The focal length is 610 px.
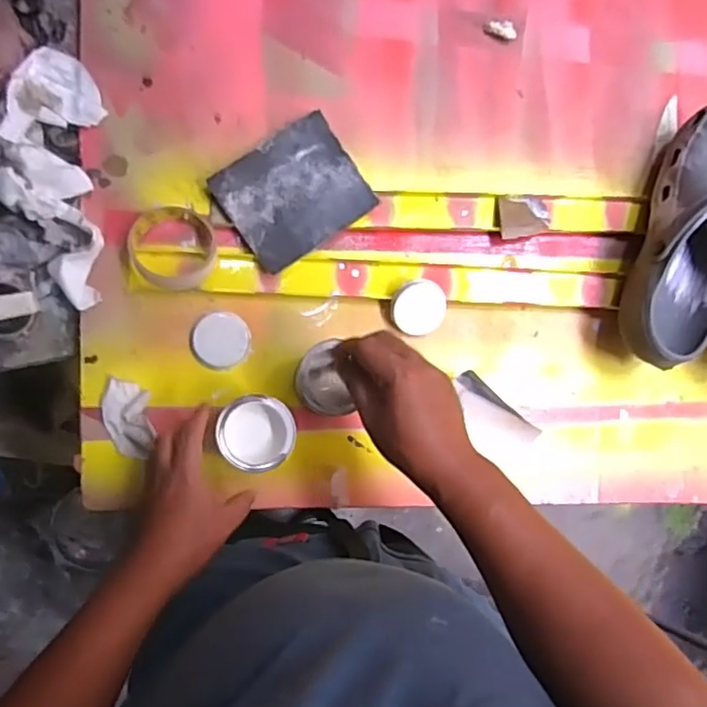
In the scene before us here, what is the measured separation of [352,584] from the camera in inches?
15.47

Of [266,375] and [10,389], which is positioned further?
[10,389]

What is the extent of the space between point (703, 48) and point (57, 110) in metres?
0.708

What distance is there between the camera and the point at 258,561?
0.541 metres

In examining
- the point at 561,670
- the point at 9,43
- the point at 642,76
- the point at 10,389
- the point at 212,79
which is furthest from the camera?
the point at 10,389

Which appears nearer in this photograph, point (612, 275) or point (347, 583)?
point (347, 583)

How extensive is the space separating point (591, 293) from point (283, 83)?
0.400 metres

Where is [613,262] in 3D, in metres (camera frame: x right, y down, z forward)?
(0.300, -0.098, 0.722)

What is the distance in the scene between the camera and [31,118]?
2.062 feet

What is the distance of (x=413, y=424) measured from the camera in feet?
1.510

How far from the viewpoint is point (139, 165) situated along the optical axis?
650mm

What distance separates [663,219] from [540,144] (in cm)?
15.9

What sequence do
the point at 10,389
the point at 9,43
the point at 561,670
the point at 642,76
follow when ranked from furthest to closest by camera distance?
the point at 10,389
the point at 642,76
the point at 9,43
the point at 561,670

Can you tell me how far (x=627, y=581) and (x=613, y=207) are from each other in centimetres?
123.4

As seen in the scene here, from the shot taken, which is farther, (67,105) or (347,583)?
(67,105)

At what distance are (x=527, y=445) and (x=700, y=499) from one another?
22.4 cm

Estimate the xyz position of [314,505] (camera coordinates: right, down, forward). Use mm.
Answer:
(-40, 164, 630)

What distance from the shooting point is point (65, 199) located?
0.627 meters

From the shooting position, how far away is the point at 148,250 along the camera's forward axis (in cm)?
63.2

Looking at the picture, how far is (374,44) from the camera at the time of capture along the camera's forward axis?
70.2 cm

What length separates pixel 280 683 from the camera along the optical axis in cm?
29.4

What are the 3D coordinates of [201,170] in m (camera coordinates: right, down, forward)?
(-0.154, -0.179, 0.660)

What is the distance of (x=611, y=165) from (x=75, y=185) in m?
0.574
